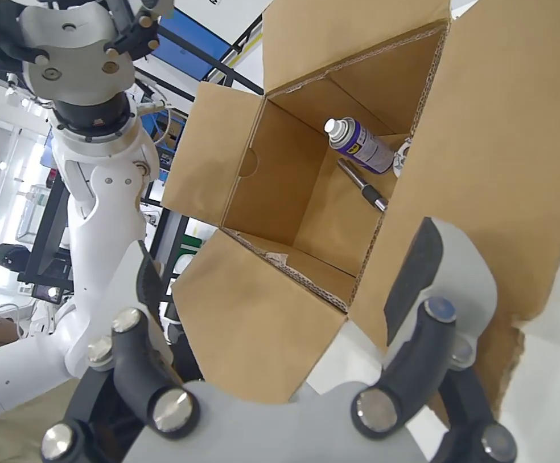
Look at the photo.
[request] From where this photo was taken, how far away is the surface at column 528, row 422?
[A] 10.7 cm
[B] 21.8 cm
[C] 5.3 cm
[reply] [B] 21.8 cm
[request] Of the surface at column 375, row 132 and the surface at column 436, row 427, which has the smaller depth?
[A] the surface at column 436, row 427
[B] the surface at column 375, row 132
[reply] [A] the surface at column 436, row 427
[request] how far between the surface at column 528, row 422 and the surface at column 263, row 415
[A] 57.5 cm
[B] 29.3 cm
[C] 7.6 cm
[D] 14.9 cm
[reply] [B] 29.3 cm
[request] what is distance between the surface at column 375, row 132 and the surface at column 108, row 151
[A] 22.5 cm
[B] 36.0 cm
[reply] [B] 36.0 cm
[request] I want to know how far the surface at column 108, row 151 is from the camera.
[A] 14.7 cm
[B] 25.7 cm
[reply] [B] 25.7 cm
